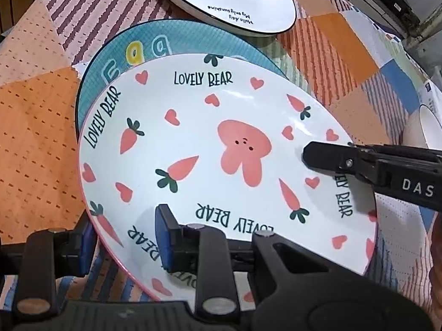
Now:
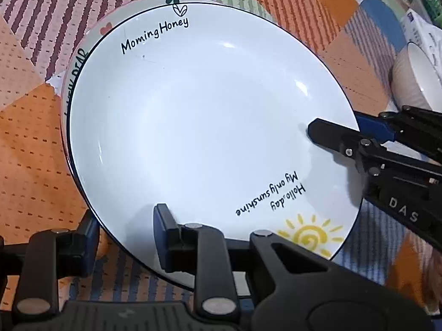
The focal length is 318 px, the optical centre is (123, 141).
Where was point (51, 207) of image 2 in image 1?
[49, 174]
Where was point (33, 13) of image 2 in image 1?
[73, 9]
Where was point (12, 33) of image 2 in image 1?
[50, 20]
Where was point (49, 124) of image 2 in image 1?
[65, 101]
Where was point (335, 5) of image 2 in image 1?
[355, 64]
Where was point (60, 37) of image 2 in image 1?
[93, 33]
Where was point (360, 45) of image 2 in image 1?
[374, 104]
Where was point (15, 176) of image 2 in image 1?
[22, 138]
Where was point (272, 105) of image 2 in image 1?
[279, 124]
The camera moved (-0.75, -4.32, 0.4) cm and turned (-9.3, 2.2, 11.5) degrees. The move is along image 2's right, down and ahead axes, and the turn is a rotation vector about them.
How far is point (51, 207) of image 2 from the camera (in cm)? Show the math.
In image 1: (49, 174)
Lens distortion: small
Without the rotation = (49, 174) rotated by (9.3, -2.2, -11.5) degrees = (40, 138)
Shift in y = 138 - 207 = -69 px
Pixels from centre = 138 - 141 = -3 px
Depth = (focal length * move down - pixels from centre * move ahead) / shift = (318 * (-4.32) - (-3) * 0.4) / (-69) = (-1373.76 - (-1.2)) / (-69) = -1372.56 / (-69) = 19.9 cm
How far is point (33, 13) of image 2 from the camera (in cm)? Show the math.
In image 1: (73, 9)
Lens distortion: too large to triangulate
Depth ≈ 24.2 cm
